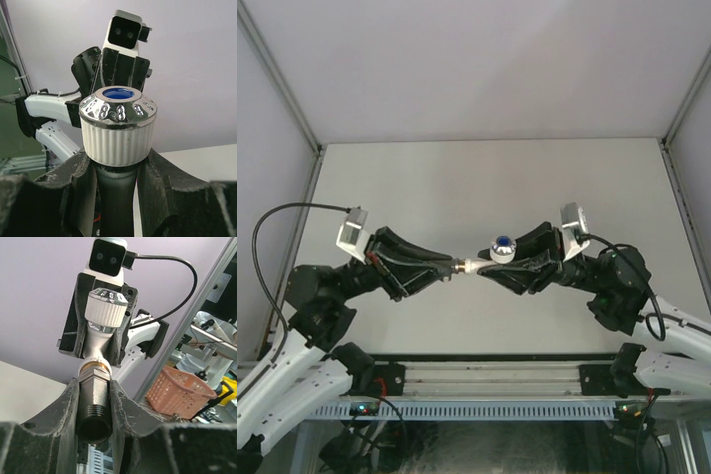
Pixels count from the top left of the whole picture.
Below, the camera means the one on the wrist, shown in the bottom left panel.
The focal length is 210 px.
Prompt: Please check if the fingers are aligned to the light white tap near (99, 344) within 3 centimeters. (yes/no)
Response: yes

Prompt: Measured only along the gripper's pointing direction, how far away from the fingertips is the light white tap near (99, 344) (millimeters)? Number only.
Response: 53

